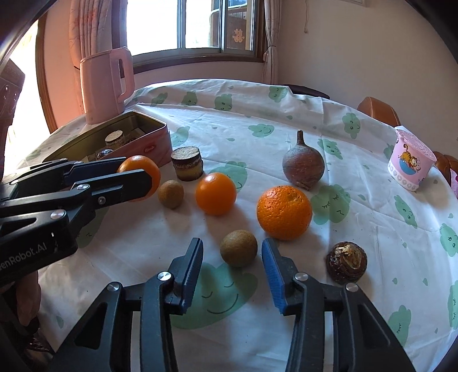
Question: Does the brownish-yellow round fruit at pixel column 239, row 245 measure less than 10 millimetres from side to side?
Answer: No.

Question: The orange at pixel column 283, row 209 or the small brown fruit at pixel column 302, row 164, farther from camera? Answer in a sentence.
Answer: That would be the small brown fruit.

Question: I need the width of the orange at pixel column 283, row 209. Use millimetres. Answer in a sentence.
Answer: I'd estimate 45 millimetres.

